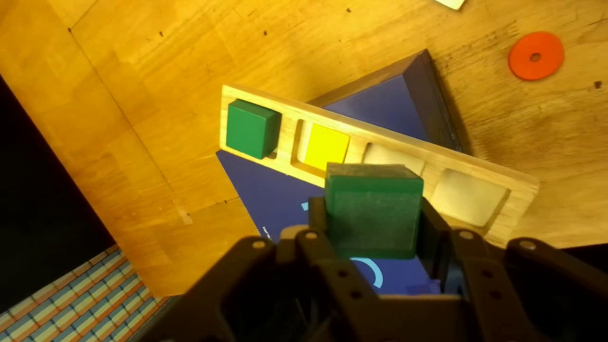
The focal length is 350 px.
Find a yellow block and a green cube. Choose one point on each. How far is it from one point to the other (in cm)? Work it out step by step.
Yellow block: pixel (328, 141), depth ≈ 23.9 cm
Green cube: pixel (254, 121), depth ≈ 24.0 cm
Offset in the image plane ≈ 5.3 cm
Depth offset = 24.0 − 23.9 = 0.1 cm
Distance = √(offset in the image plane² + depth offset²) = √(5.3² + 0.1²) = 5.3 cm
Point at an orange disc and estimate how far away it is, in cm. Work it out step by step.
Pixel: (537, 51)
Edges: (530, 34), (541, 78)
Size in pixels = √((541 − 530)² + (78 − 34)²) = 45 px
Physical size ≈ 3.6 cm
Depth = focal length × physical size ÷ size in pixels = 350 × 3.6 ÷ 45 = 28.0 cm
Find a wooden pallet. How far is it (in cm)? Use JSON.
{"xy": [482, 194], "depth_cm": 21.8}
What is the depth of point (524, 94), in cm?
29.8
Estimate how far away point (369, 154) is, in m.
0.23
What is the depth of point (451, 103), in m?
0.32
